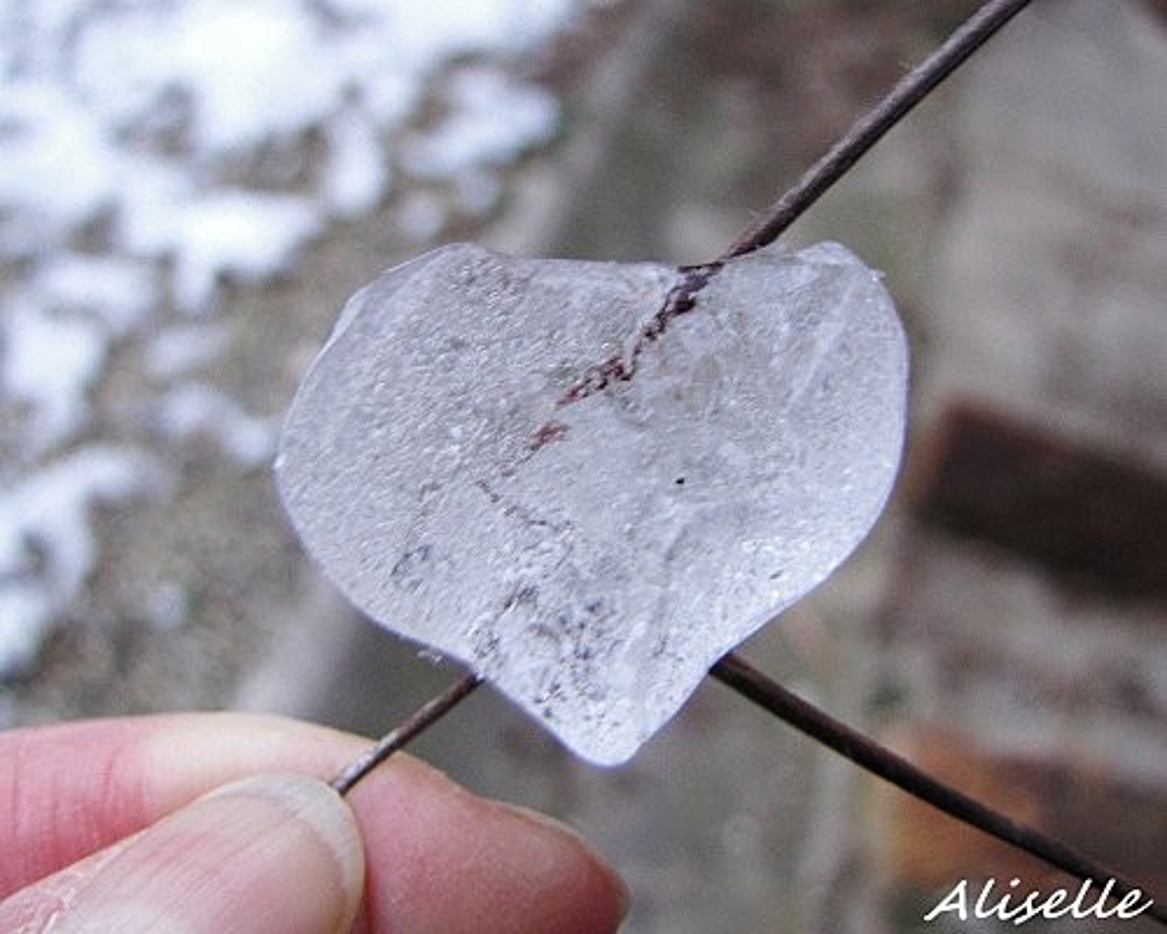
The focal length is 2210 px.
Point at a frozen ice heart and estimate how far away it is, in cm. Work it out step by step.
Pixel: (596, 463)
Edge pixels: (288, 510), (899, 421)
Span in pixels = sqrt((899 - 288)**2 + (510 - 421)**2) = 617 px
Real span ~ 4.0 cm
Distance = focal length * real span / span in pixels = 2210 * 4.0 / 617 = 14.3 cm
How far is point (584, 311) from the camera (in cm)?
14.4
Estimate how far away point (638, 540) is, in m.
0.142
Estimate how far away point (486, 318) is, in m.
0.144
